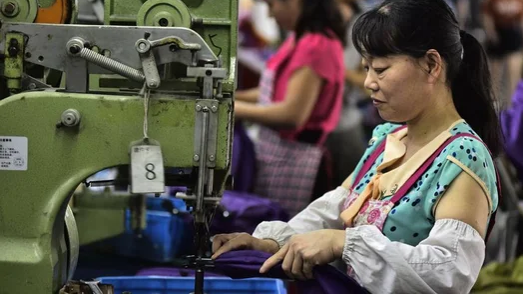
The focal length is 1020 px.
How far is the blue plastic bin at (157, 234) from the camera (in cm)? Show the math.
Endpoints: (113, 239), (190, 246)
Real size ≈ 22.2 cm
Apparent size = √((190 − 113)² + (246 − 239)²) = 77 px
Depth = focal length × real size / apparent size = 1020 × 22.2 / 77 = 294.1 cm
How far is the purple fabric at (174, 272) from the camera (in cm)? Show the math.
Endpoints: (136, 273), (224, 276)
Real size ≈ 22.1 cm
Apparent size = √((224 − 136)² + (276 − 273)²) = 88 px
Depth = focal length × real size / apparent size = 1020 × 22.1 / 88 = 256.2 cm
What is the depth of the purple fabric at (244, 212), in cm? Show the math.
Endpoints: (211, 219), (288, 217)
Real size ≈ 23.3 cm
Apparent size = √((288 − 211)² + (219 − 217)²) = 77 px
Depth = focal length × real size / apparent size = 1020 × 23.3 / 77 = 308.6 cm
